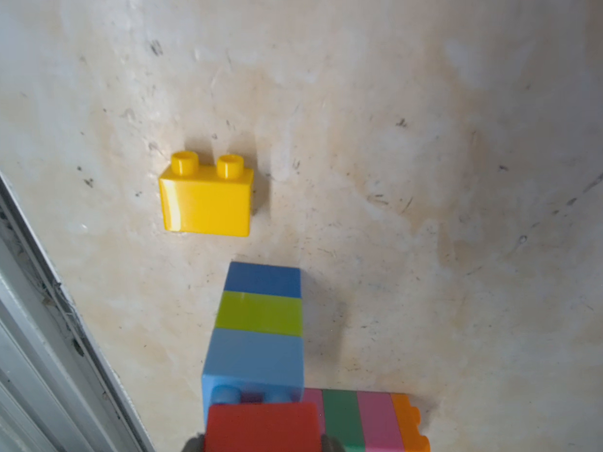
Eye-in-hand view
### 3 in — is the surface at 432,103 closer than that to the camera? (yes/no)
no

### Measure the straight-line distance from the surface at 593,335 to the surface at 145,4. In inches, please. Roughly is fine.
9 in

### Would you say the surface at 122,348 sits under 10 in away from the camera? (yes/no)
yes

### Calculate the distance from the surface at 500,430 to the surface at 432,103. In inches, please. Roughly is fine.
8 in

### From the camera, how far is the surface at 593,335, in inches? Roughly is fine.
6 in

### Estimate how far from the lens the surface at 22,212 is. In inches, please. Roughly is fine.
5 in

